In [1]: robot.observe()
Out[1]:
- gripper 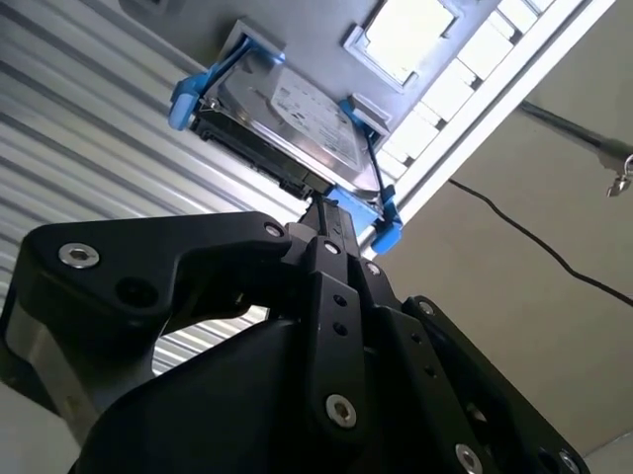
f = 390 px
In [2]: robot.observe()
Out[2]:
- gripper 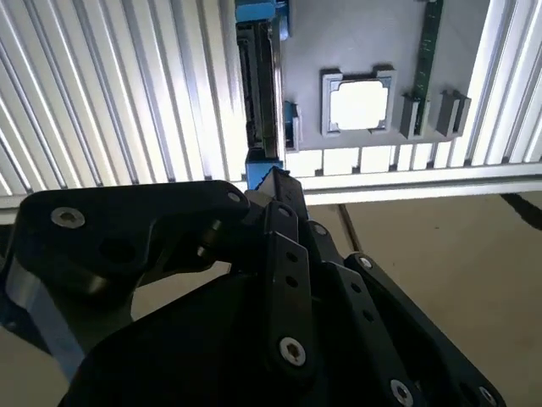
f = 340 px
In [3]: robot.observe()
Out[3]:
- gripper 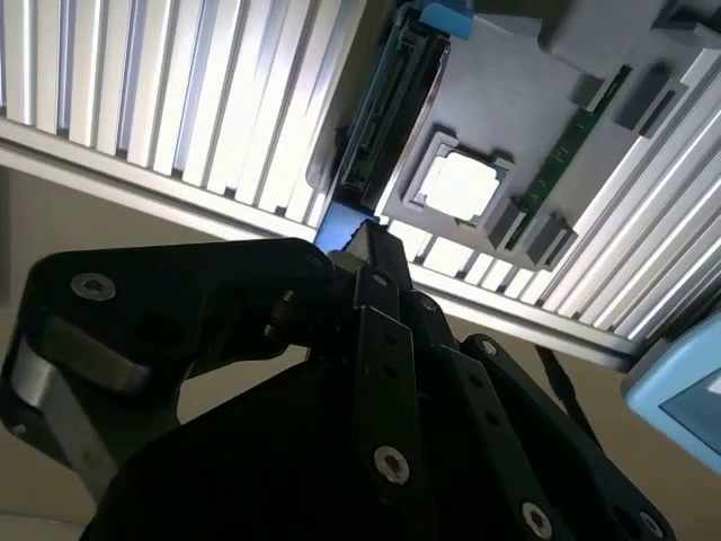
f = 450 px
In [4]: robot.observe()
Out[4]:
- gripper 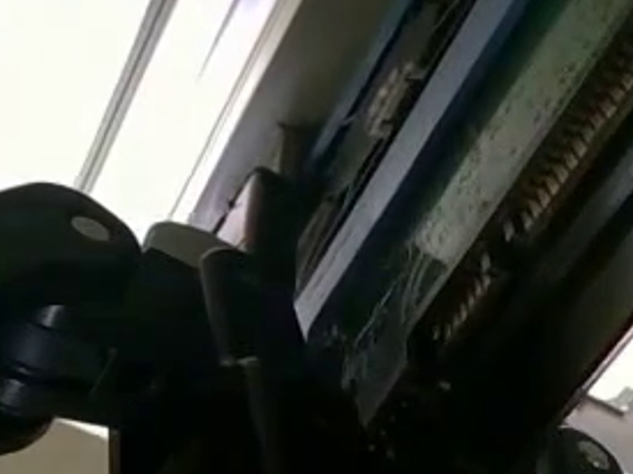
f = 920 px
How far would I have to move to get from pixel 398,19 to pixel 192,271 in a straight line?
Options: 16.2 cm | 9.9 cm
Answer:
9.9 cm
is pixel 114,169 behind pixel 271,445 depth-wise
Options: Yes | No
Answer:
Yes
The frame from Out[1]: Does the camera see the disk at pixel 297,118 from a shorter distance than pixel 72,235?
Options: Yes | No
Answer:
No
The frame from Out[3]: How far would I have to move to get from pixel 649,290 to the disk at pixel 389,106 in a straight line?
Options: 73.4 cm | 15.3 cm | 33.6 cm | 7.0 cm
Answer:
33.6 cm
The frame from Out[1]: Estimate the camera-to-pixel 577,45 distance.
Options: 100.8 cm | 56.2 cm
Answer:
100.8 cm
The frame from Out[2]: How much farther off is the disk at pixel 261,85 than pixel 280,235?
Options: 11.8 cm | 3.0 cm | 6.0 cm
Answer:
6.0 cm
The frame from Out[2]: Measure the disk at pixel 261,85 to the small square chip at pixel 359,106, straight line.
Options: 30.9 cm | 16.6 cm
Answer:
16.6 cm
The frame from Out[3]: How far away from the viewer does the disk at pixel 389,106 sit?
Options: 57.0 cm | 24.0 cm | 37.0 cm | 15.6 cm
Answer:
15.6 cm
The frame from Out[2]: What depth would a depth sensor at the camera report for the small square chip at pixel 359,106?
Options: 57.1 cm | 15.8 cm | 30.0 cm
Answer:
30.0 cm
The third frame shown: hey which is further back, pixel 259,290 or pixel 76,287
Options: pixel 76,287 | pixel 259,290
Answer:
pixel 259,290
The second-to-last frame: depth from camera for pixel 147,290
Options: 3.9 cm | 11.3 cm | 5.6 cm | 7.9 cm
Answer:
7.9 cm
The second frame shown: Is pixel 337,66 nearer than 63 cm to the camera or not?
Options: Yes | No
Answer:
Yes
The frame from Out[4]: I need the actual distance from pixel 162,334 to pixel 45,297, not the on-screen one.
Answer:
1.5 cm
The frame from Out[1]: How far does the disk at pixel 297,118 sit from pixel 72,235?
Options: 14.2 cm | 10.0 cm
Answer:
14.2 cm
